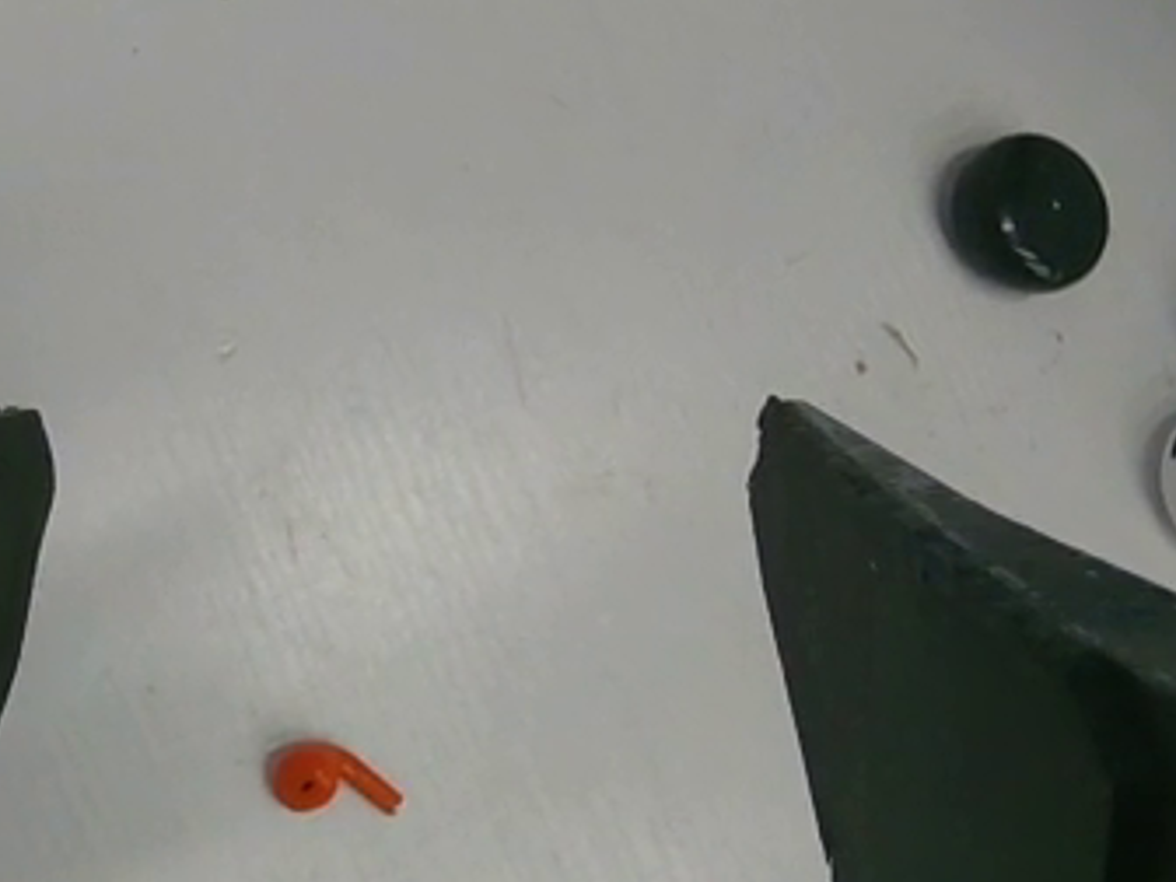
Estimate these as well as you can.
<question>What's the actual width across the black case? Roughly is fine.</question>
<answer>5 centimeters</answer>
<question>what is distance of the red earbud to the camera
Roughly is fine.</question>
<answer>33 centimeters</answer>
